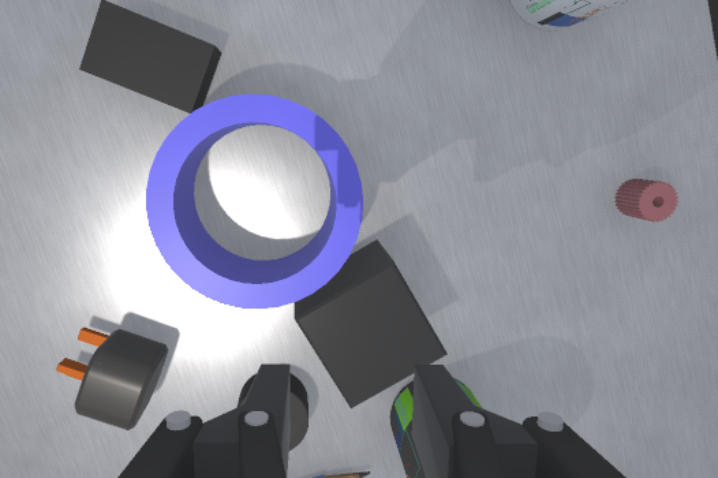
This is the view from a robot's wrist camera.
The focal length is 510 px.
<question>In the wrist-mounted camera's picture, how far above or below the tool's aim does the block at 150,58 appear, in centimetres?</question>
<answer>up 10.5</answer>
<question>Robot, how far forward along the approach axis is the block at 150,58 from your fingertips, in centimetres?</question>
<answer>13.9</answer>
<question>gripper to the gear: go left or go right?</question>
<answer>right</answer>
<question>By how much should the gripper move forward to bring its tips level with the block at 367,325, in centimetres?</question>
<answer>11.1</answer>
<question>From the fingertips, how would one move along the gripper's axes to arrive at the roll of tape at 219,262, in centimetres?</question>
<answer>left 5.8, up 0.3, forward 13.3</answer>
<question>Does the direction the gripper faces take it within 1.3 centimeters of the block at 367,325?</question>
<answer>No</answer>
